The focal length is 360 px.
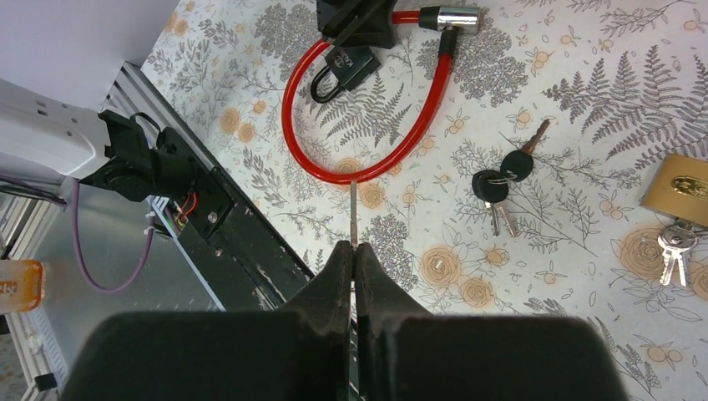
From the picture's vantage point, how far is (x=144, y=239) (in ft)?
1.871

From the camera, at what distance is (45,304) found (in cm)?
67.8

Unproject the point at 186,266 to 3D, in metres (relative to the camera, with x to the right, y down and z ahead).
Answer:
(-0.246, 0.088, 0.518)

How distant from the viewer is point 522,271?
0.325 m

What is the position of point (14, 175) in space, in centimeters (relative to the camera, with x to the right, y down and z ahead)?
(-62.6, -5.4, 65.2)

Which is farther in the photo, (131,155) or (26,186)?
(26,186)

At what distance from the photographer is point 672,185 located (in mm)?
274

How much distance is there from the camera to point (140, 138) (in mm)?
439

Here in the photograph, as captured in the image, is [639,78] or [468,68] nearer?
[639,78]

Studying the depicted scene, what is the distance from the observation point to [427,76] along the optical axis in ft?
1.276

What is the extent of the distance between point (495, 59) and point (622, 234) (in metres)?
0.198

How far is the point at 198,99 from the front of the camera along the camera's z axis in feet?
1.818

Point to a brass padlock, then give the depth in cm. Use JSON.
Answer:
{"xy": [685, 188], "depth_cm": 27.0}

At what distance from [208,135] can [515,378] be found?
1.863 ft

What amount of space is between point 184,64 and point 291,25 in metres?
0.215

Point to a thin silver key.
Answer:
(354,209)

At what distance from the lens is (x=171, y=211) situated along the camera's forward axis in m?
0.548

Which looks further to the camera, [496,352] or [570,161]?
[570,161]

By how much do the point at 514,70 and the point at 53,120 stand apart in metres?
0.444
